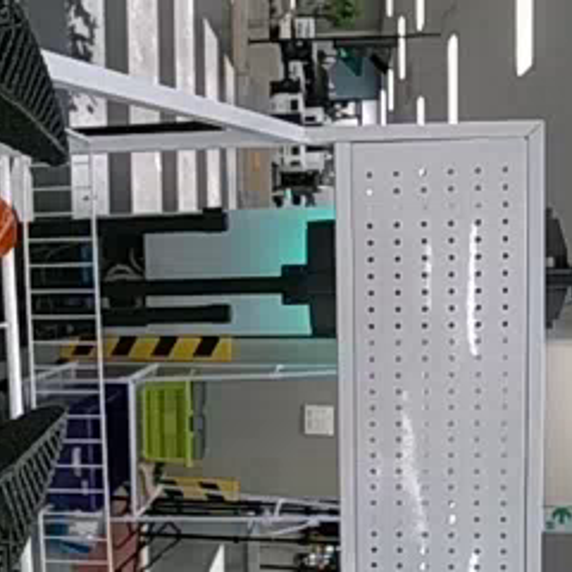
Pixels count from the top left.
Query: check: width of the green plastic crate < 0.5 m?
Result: yes
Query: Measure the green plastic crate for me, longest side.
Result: 0.291 m.
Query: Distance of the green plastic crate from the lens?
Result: Its depth is about 1.952 m.
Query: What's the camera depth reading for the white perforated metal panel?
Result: Roughly 0.489 m.
